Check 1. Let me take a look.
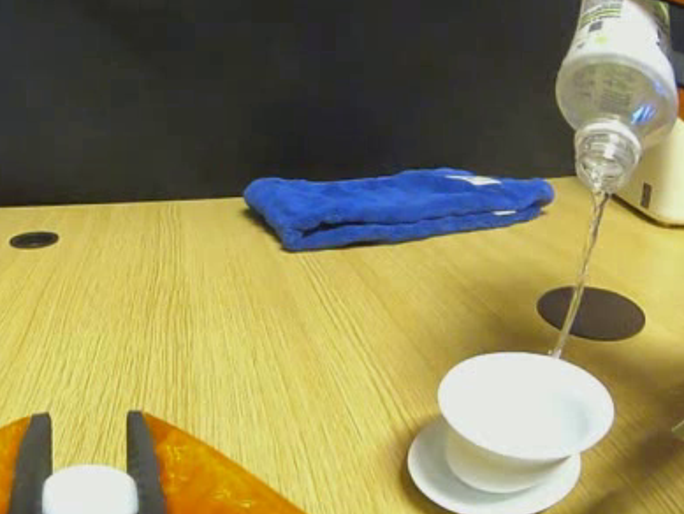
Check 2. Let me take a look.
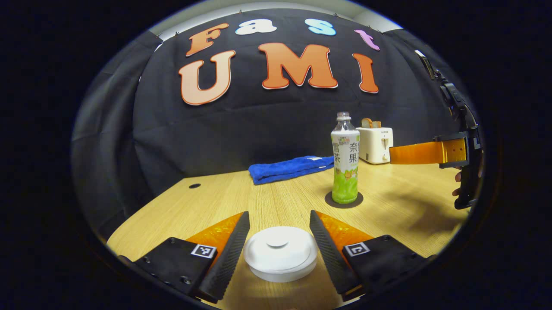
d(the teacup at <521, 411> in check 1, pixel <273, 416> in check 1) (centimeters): 14.3
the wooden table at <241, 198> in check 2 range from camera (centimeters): 38.9
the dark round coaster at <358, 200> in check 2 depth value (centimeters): 27.6
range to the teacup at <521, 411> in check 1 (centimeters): 24.7
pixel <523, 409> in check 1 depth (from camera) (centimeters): 24.8
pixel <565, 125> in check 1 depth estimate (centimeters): 79.3
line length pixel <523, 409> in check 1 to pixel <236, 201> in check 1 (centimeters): 55.3
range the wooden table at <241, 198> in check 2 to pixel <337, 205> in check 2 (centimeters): 26.8
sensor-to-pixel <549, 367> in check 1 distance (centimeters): 28.0
